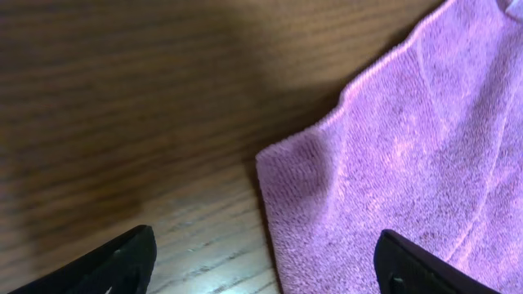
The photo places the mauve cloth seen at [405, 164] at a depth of 6.4 inches.
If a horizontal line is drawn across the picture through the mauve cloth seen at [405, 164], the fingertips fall below it.
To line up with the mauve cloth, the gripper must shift right.
